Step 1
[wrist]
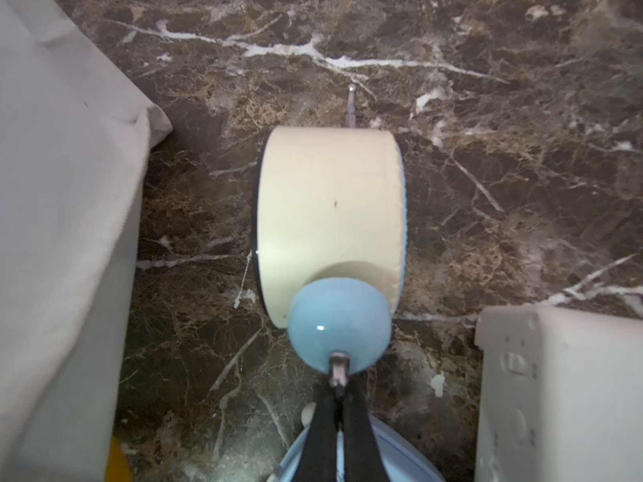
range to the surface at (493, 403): 12 cm
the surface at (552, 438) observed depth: 8 cm
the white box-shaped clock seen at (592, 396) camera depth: 8 cm
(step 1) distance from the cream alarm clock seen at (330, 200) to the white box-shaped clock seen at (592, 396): 11 cm
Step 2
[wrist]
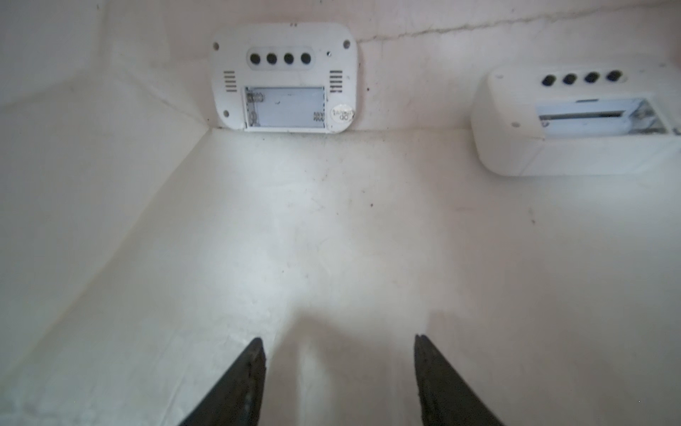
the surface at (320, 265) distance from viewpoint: 13 cm
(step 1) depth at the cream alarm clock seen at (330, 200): 10 cm
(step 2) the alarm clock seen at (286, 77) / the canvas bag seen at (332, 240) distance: 11 cm
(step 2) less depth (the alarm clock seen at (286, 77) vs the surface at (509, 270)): The surface at (509, 270)
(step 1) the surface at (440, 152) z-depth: 18 cm
